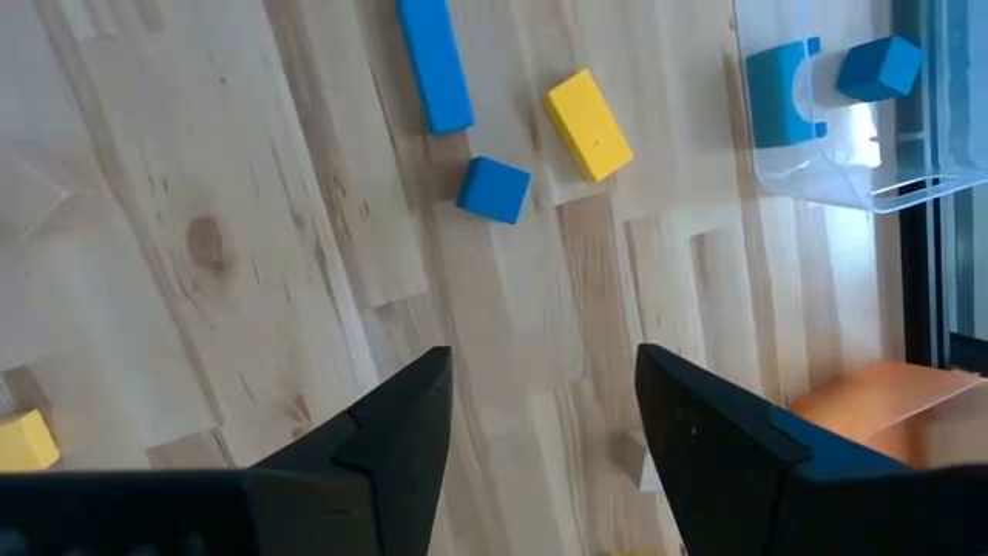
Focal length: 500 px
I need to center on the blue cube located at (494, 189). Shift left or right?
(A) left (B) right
(A)
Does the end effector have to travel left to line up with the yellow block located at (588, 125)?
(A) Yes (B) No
(B)
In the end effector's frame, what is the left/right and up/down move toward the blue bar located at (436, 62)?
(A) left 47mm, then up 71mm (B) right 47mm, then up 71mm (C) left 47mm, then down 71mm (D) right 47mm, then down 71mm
(A)
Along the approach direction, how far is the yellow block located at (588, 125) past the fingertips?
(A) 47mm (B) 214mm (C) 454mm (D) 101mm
(B)
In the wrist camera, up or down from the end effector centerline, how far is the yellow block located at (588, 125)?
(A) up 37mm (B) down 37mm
(A)
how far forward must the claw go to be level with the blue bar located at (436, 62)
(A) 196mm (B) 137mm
(A)
